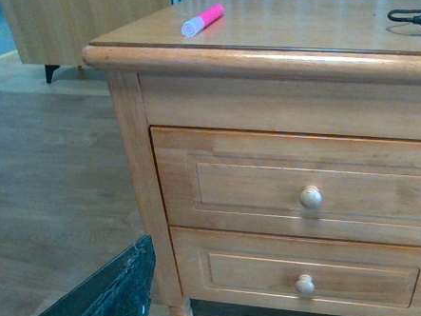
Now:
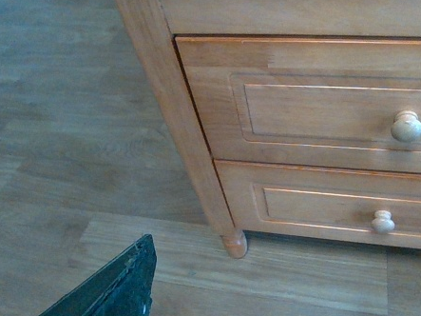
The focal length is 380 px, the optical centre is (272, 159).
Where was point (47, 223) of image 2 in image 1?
[1, 301]
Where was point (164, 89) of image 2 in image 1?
[138, 165]
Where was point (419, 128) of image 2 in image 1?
[318, 197]
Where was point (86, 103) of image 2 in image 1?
[59, 194]
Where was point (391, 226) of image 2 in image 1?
[310, 287]
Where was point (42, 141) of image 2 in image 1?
[10, 226]
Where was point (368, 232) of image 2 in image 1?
[296, 299]
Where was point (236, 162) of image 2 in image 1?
[187, 228]
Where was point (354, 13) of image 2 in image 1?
[269, 116]
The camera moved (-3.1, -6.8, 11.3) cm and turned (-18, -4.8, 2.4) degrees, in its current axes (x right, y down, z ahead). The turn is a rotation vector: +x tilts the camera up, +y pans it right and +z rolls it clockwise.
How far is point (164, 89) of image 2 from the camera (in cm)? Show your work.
In image 1: (138, 165)
Lens distortion: small
With the camera's turn undone = (138, 165) rotated by (18, 4.8, -2.4) degrees = (166, 49)
Disparity in y = 49 - 89 = -40 px
Pixels from centre = 49 - 159 = -110 px
Depth = (focal length × move down - pixels from centre × move ahead) / disparity = (380 × (-6.8) - (-110) × 11.3) / (-40) = (-2584 - (-1243)) / (-40) = -1341 / (-40) = 33.5 cm
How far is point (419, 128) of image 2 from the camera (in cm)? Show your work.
In image 1: (318, 197)
Lens distortion: small
With the camera's turn undone = (318, 197) rotated by (18, 4.8, -2.4) degrees = (351, 73)
Disparity in x = 351 - 419 = -68 px
Pixels from centre = 351 - 272 = 79 px
Depth = (focal length × move right - pixels from centre × move ahead) / disparity = (380 × (-3.1) - 79 × 11.3) / (-68) = (-1178 - 892.7) / (-68) = -2070.7 / (-68) = 30.5 cm
